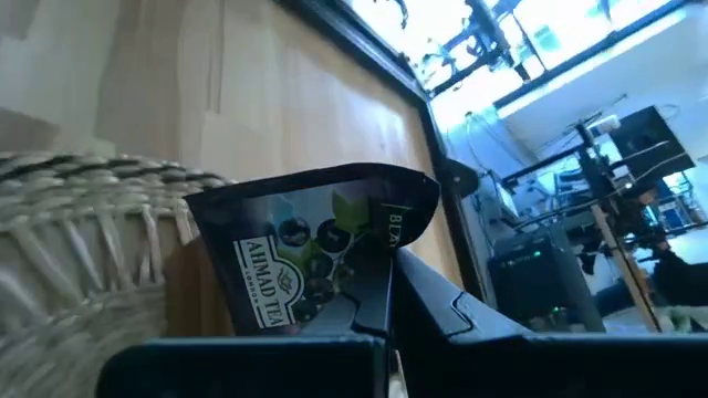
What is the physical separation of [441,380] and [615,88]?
15.660 ft

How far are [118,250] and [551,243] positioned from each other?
8.605ft

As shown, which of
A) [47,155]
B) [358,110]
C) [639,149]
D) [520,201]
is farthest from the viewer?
[520,201]

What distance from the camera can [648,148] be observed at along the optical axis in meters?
2.59

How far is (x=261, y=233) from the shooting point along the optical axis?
119 millimetres

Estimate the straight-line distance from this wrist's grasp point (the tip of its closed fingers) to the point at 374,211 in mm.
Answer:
16

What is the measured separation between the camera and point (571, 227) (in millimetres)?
2684

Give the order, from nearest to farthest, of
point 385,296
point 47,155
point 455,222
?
1. point 385,296
2. point 47,155
3. point 455,222

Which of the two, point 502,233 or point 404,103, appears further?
point 502,233

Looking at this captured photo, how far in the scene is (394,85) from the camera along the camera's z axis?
0.49m

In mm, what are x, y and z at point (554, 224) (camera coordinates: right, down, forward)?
(1431, 186, 2655)

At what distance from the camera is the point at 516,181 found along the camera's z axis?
3.39 metres

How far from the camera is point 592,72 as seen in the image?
3.76 meters

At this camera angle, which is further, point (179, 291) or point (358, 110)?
point (358, 110)

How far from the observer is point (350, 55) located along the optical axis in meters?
0.43

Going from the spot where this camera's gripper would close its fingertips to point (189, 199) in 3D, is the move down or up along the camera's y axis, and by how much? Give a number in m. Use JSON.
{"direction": "up", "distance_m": 0.019}

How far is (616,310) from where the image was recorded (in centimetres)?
242.8

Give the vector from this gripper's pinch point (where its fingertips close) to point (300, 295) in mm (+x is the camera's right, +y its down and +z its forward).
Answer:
(-32, 14, 14)

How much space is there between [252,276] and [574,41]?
466.3cm

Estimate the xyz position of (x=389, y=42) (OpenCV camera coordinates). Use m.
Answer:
(0.040, -0.220, 0.502)

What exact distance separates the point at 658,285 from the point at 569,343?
318.6cm

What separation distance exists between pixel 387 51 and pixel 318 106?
211 millimetres

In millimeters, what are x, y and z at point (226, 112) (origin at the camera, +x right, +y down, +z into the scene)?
(-92, -60, 244)

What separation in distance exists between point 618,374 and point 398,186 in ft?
0.24

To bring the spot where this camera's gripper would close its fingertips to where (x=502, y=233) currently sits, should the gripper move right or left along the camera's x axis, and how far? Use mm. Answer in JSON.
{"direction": "right", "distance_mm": 1114}

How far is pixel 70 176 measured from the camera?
15.3 cm

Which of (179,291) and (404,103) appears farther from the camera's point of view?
(404,103)
